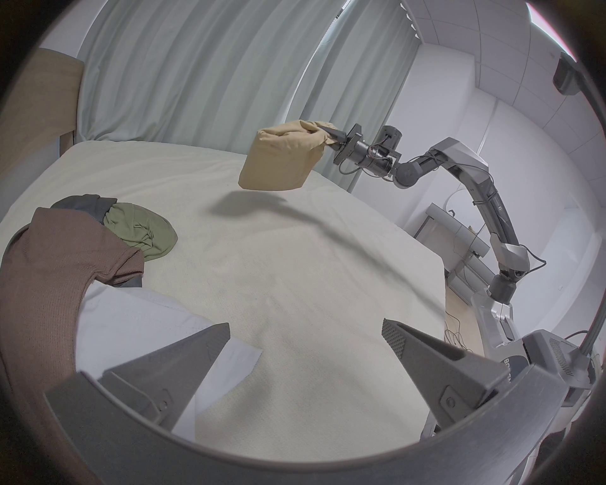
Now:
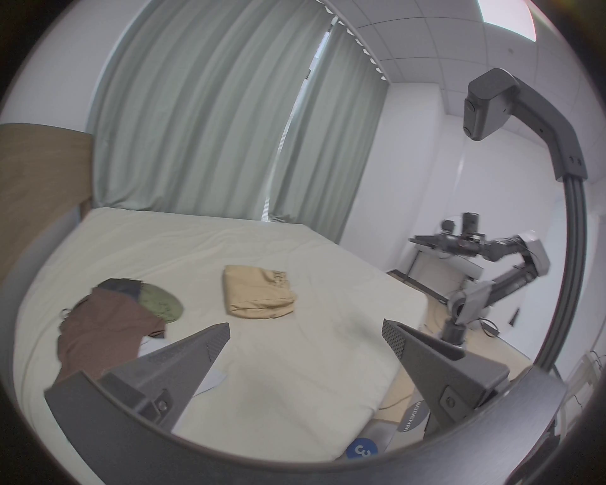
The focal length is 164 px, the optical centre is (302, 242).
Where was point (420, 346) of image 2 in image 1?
on the gripper
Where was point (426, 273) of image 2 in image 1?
[431, 241]
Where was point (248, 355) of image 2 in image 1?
[287, 312]
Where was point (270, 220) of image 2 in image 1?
hidden
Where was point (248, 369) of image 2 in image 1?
[293, 335]
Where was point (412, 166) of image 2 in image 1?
[436, 131]
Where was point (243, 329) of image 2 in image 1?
[272, 270]
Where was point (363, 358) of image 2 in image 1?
[416, 315]
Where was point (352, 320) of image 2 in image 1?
[394, 270]
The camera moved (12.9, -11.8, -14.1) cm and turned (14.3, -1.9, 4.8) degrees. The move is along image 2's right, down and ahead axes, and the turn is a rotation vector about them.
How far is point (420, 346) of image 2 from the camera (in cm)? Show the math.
Same point in image 1: it moves with the camera, so can't triangulate
Estimated depth ≈ 5.2 cm
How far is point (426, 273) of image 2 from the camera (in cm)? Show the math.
Same point in image 1: (431, 241)
Lens distortion: too large to triangulate
Estimated depth ≈ 212.6 cm
